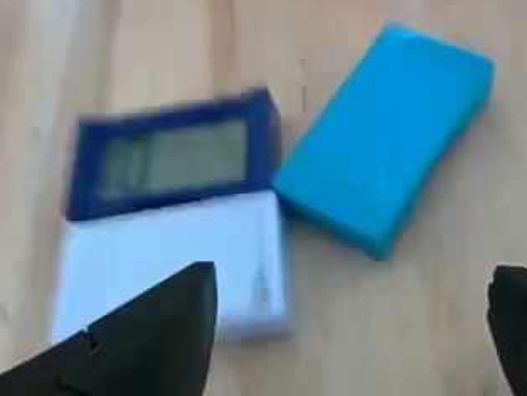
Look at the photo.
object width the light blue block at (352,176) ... 35 millimeters
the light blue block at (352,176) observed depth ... 144 millimeters
